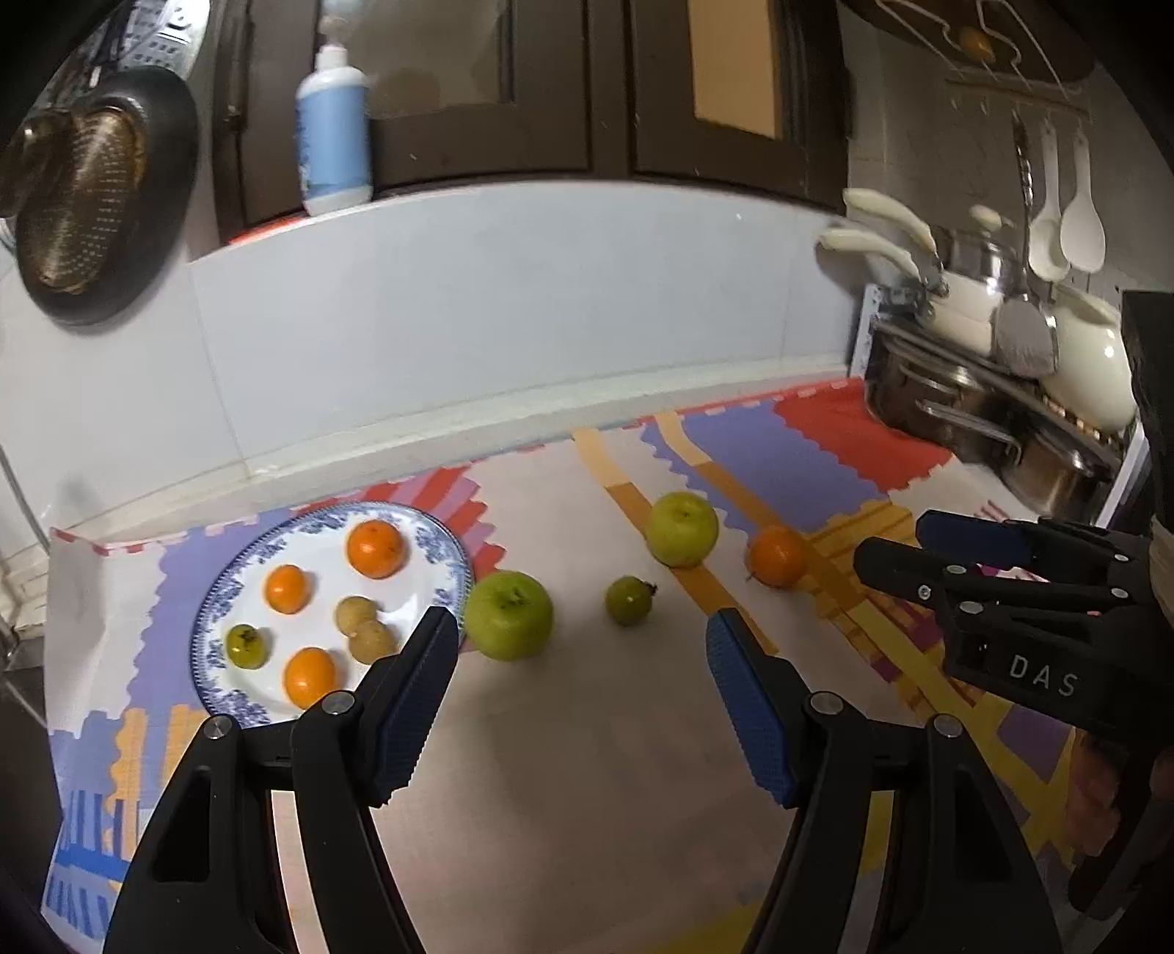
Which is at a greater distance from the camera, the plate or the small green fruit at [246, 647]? plate
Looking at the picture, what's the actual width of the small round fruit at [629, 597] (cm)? 2.8
